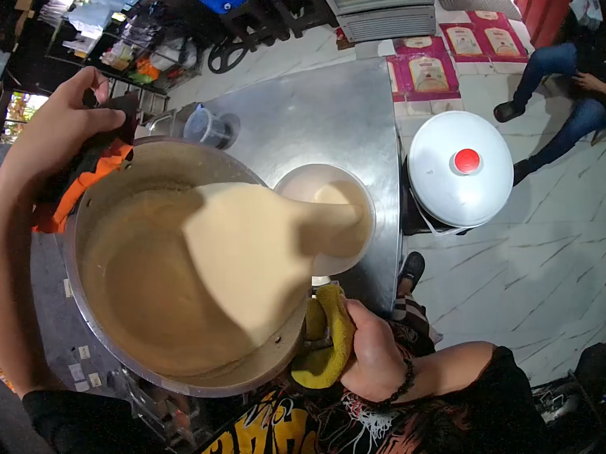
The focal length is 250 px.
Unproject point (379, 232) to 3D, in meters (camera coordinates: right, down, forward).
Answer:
(0.169, 0.013, 0.533)

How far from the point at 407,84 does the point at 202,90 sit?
1506 mm

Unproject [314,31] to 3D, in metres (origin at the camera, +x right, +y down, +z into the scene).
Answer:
(0.103, -1.366, 1.360)

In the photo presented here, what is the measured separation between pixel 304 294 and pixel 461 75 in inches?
57.98

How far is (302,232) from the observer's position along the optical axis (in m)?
0.316

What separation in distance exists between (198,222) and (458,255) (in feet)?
3.916

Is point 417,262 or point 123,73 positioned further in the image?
point 123,73

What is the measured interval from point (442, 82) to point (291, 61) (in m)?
1.008

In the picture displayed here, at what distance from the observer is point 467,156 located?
1.357ft

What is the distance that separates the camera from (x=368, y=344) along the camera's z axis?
0.213 m

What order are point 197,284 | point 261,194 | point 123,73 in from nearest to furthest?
point 261,194 < point 197,284 < point 123,73

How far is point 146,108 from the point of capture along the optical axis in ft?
5.796

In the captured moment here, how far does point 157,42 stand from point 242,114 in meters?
1.549

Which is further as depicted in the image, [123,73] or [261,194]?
[123,73]

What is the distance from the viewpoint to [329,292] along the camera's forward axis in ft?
0.850

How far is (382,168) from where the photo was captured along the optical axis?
52.5 cm

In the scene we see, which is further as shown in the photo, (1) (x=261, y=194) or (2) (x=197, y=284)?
(2) (x=197, y=284)

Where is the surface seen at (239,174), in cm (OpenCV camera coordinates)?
(-8.4, -6.9, 32.0)

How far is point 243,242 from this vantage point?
32.9 cm

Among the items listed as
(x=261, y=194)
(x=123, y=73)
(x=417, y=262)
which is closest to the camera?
(x=261, y=194)

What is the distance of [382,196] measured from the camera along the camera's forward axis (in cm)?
53.0

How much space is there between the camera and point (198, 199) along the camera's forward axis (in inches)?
13.55

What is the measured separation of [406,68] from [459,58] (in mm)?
355
